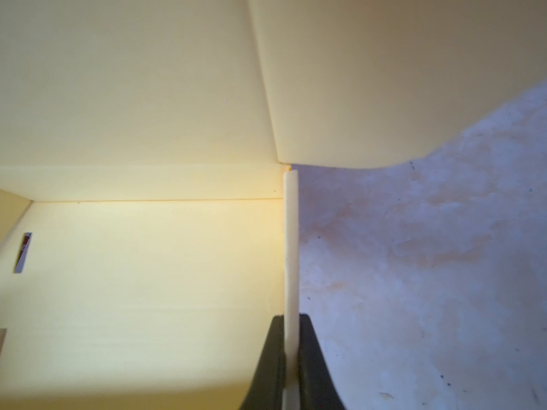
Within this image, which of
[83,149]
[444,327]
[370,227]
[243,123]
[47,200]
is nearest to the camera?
[243,123]

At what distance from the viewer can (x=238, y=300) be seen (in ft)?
0.426

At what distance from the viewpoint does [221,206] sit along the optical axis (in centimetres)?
14.6

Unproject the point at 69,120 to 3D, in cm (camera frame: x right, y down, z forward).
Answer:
(-5.9, -2.3, 7.0)

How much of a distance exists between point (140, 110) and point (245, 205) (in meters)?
0.088

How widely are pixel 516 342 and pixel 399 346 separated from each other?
0.079 metres

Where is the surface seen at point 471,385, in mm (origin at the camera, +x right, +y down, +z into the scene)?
(144, 122, 161)

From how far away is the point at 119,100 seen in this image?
60 millimetres

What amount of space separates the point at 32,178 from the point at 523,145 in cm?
36.2

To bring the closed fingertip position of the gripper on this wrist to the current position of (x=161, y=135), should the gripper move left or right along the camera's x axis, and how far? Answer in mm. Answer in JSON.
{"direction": "left", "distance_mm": 41}

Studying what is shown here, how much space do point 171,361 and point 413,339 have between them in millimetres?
181

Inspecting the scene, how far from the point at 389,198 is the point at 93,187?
24.1cm

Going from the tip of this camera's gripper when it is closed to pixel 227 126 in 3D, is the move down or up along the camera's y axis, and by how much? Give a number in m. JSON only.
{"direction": "up", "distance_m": 0.071}

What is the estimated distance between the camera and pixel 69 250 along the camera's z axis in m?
0.148

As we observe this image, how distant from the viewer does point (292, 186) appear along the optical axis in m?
0.087

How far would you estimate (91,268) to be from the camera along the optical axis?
5.63 inches

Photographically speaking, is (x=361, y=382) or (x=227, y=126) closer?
(x=227, y=126)

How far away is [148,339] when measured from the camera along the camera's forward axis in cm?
13.0

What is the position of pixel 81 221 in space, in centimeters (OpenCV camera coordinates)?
(-12.1, 1.0, 15.1)

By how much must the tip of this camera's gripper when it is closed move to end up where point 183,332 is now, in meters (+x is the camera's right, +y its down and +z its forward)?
(-0.054, 0.015, 0.032)

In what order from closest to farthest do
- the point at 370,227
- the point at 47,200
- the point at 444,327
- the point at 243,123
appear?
1. the point at 243,123
2. the point at 47,200
3. the point at 444,327
4. the point at 370,227

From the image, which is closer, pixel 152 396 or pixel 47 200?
pixel 152 396

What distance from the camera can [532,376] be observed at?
149mm

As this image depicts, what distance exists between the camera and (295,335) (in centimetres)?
7.6

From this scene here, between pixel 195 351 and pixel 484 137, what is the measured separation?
0.296m

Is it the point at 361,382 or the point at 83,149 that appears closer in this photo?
the point at 83,149

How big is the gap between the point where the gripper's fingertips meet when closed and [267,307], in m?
0.035
